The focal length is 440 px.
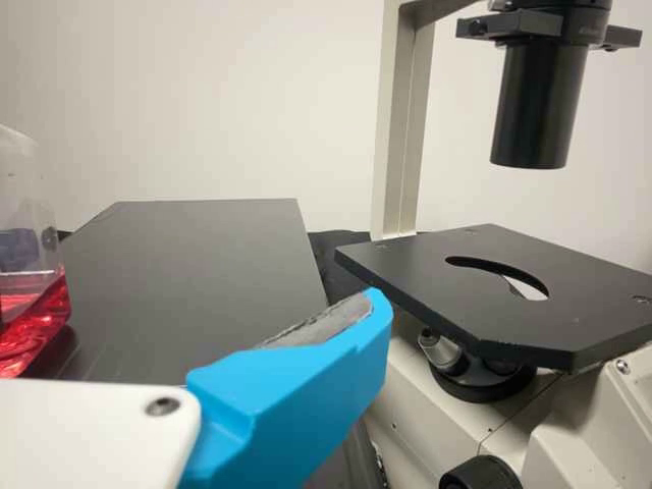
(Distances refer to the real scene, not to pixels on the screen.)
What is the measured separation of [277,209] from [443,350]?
34.3cm

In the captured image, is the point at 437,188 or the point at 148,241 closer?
the point at 148,241

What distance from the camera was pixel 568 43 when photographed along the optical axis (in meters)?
0.25

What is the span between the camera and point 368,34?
89.0cm

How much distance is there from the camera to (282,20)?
861 mm

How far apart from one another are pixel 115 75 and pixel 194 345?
76.3 centimetres

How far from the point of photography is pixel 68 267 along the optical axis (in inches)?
15.33

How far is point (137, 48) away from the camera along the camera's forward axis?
84.0 cm

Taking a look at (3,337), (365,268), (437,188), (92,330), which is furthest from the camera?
(437,188)

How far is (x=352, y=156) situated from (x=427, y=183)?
7.35 inches

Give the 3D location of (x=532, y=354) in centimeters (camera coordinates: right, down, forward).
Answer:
(10.5, 5.6, 22.8)

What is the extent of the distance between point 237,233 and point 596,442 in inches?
14.35

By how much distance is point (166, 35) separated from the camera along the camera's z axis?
2.753 feet

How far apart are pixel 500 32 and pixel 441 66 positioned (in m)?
0.76

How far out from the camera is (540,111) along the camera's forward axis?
10.55 inches

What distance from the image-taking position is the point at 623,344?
0.24 metres

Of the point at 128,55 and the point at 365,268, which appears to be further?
the point at 128,55

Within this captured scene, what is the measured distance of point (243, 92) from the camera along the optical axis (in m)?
0.89

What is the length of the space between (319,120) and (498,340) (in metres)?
0.77

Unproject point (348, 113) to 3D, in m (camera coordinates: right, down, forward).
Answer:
(0.047, -0.273, 0.933)

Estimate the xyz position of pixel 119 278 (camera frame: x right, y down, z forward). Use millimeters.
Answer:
(-169, 29, 366)

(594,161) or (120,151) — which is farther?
(594,161)

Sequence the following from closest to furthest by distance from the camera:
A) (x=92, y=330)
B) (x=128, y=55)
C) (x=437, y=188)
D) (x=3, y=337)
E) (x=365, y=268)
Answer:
1. (x=3, y=337)
2. (x=92, y=330)
3. (x=365, y=268)
4. (x=128, y=55)
5. (x=437, y=188)
